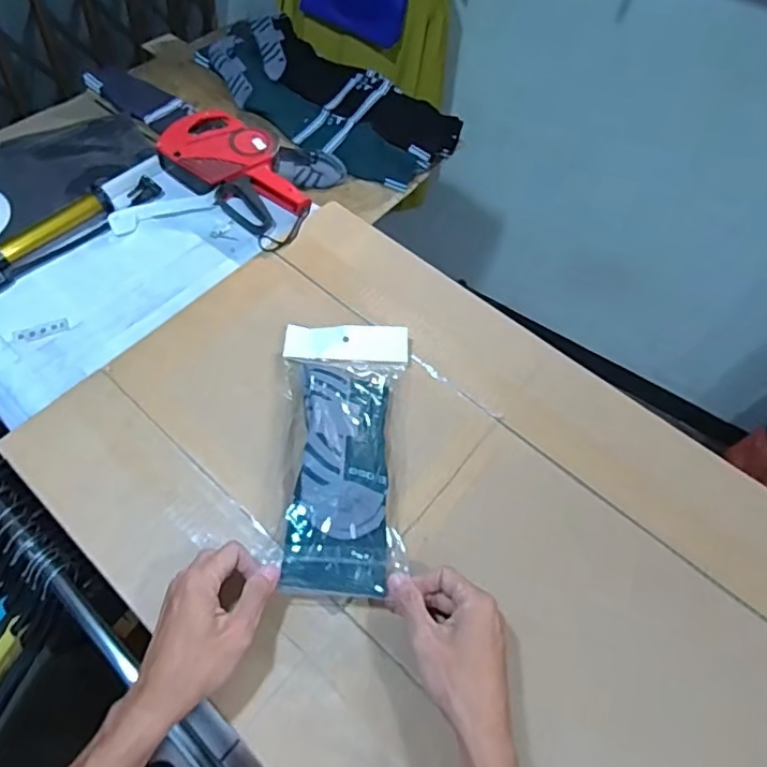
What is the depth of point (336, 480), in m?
0.576
